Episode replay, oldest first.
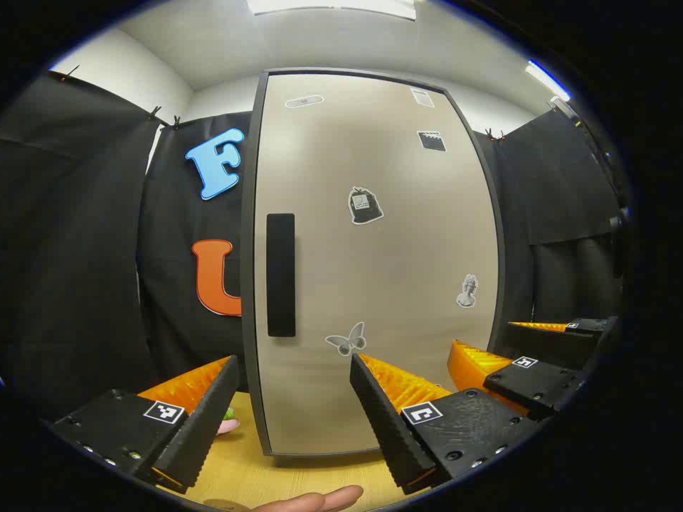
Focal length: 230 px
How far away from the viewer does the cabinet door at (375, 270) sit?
25.3 centimetres
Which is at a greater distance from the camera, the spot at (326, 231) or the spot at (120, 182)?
the spot at (120, 182)
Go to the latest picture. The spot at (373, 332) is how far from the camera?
24.8 centimetres
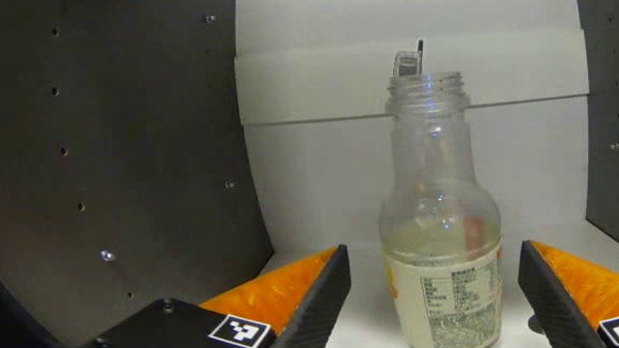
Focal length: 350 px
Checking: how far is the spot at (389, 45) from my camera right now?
28.1 centimetres
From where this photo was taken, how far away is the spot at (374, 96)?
29.9 centimetres
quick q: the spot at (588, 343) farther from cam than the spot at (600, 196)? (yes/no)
no
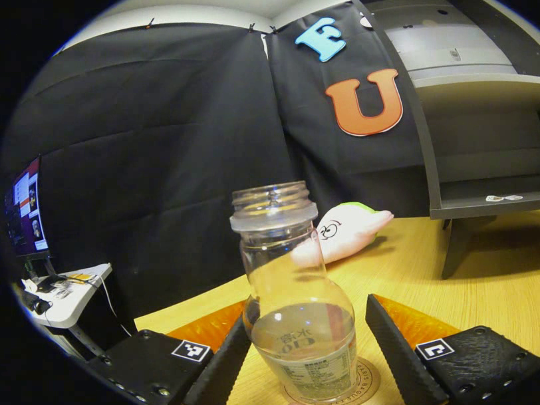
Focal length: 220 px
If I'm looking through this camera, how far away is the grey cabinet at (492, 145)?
25.0 centimetres
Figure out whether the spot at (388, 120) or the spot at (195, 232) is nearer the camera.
the spot at (388, 120)
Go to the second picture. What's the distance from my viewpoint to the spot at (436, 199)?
14.3 centimetres
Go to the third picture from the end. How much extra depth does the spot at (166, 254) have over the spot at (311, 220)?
39.9 centimetres
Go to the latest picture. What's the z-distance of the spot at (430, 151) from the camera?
20.4 centimetres
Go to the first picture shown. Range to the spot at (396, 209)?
26.2 centimetres
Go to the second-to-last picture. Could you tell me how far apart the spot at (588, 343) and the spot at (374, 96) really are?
27.8 centimetres
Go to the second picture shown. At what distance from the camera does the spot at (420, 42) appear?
27.1 centimetres
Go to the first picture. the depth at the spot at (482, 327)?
27.4 centimetres
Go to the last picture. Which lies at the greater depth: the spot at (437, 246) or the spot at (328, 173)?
the spot at (328, 173)
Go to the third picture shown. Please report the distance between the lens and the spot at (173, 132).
71.7 centimetres
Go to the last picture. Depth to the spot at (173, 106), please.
70.1 centimetres
